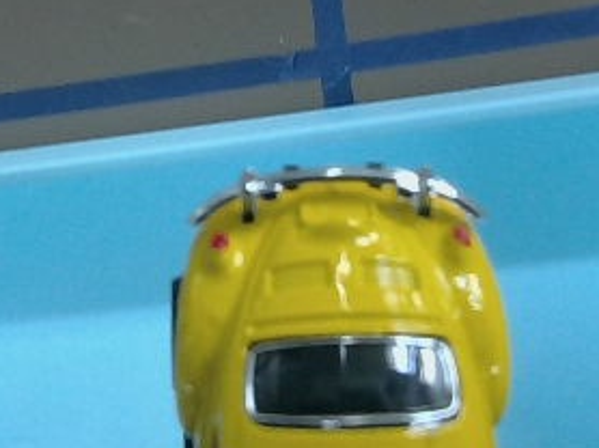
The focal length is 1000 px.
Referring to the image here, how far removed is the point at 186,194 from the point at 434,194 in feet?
0.650

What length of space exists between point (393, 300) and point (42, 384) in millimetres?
250

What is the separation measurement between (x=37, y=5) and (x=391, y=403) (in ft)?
0.799

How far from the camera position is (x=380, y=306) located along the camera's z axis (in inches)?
5.35

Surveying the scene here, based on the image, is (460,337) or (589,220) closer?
(460,337)

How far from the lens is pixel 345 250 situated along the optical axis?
0.140 metres

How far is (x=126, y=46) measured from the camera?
1.088ft

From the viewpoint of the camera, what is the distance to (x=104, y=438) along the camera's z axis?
0.362m

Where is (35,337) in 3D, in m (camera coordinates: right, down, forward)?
(-0.094, 0.040, 0.355)

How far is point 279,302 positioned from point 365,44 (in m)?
0.204

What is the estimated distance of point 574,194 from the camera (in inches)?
13.07

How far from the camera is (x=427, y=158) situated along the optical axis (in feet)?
1.090

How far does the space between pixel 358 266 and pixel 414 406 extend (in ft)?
0.067

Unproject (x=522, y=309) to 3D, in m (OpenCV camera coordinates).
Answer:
(0.075, 0.029, 0.342)

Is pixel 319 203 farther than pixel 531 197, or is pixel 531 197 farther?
pixel 531 197

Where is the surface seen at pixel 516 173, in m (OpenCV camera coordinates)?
(0.072, -0.017, 0.331)

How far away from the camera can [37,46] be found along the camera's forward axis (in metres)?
0.334

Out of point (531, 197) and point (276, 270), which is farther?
point (531, 197)

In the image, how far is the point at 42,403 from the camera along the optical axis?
0.361 m

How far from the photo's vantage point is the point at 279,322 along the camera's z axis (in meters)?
0.135

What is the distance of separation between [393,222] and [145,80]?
0.206m
